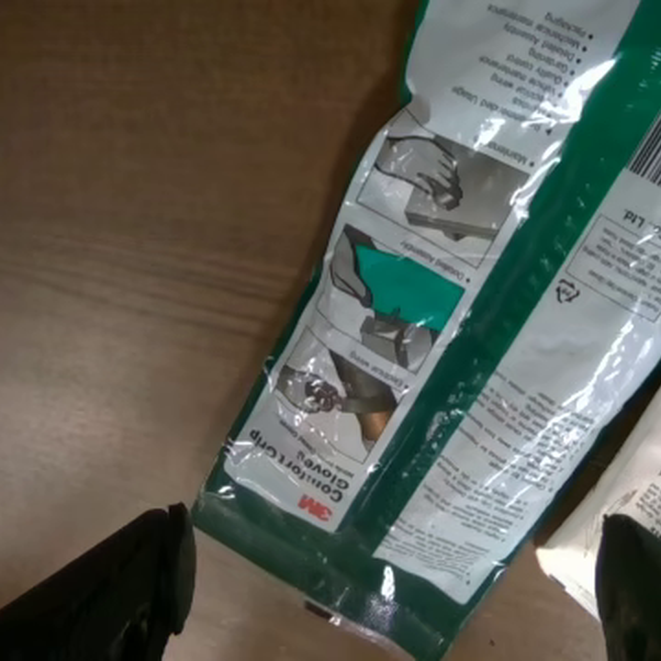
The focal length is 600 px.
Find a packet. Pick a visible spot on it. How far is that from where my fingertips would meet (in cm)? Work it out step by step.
Where the fingertips would meet: at (379, 547), depth: about 9.5 cm
Packet: at (616, 131), depth: about 18.6 cm
Ahead = object depth - fingertip depth = 18.6 - 9.5 = 9.1 cm
Right of the fingertips: about 7.4 cm
Down from the fingertips: about -9.7 cm
Straight-line distance = sqrt(ahead^2 + right^2 + down^2) = sqrt(9.1^2 + 7.4^2 + (-9.7)^2) = 15.2 cm
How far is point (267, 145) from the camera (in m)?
0.246
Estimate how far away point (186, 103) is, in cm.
25.3
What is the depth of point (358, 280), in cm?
22.9
